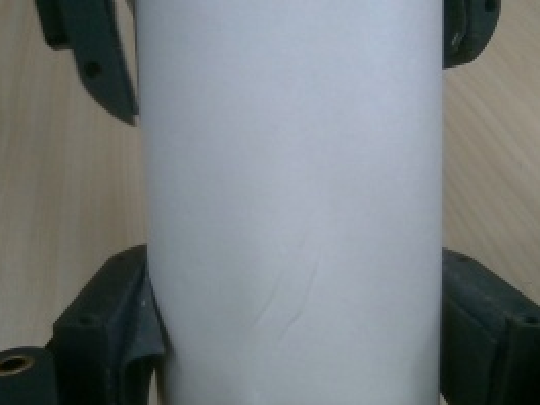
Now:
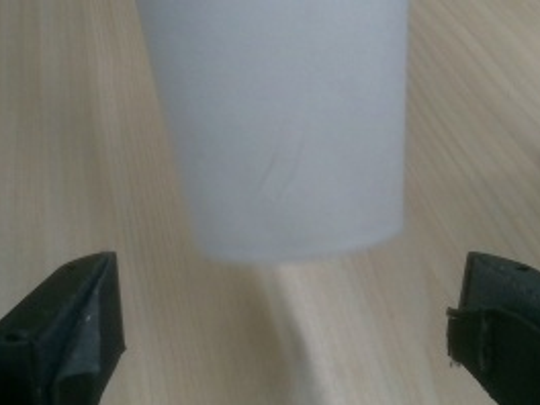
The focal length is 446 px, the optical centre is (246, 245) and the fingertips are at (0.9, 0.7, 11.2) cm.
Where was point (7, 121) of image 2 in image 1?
[31, 163]
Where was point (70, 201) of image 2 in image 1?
[84, 244]
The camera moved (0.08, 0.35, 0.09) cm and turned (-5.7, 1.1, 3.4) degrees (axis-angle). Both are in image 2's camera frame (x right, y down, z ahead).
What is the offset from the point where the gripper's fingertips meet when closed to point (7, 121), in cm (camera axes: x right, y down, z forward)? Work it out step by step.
Match in image 1: (31, 163)
Lens distortion: small
With the camera's turn undone = (31, 163) rotated by (5.7, -1.1, -3.4) degrees = (9, 129)
Shift in y = 129 - 121 = 8 px, too small to triangulate
Estimated depth ≈ 21.1 cm
Right of the camera = (x - centre x) · depth / focal length = (7 - 246) · 21.1 / 446 = -11.3 cm
Down from the camera = (y - centre y) · depth / focal length = (121 - 245) · 21.1 / 446 = -5.9 cm
From the fingertips = (right, down, depth) - fingertips = (-11.3, -5.9, 21.1) - (0.9, 0.7, 11.2) = (-12.2, -6.6, 9.9) cm
Between the fingers? no
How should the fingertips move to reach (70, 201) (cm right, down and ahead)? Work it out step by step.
Match in image 1: (84, 244)
Lens distortion: small
With the camera's turn undone = (84, 244) rotated by (5.7, -1.1, -3.4) degrees = (72, 209)
Shift in y = 209 - 201 = 8 px, too small to triangulate
Estimated depth ≈ 18.9 cm
Right of the camera = (x - centre x) · depth / focal length = (70 - 246) · 18.9 / 446 = -7.5 cm
Down from the camera = (y - centre y) · depth / focal length = (201 - 245) · 18.9 / 446 = -1.9 cm
From the fingertips = (right, down, depth) - fingertips = (-7.5, -1.9, 18.9) - (0.9, 0.7, 11.2) = (-8.4, -2.6, 7.7) cm
Between the fingers? no
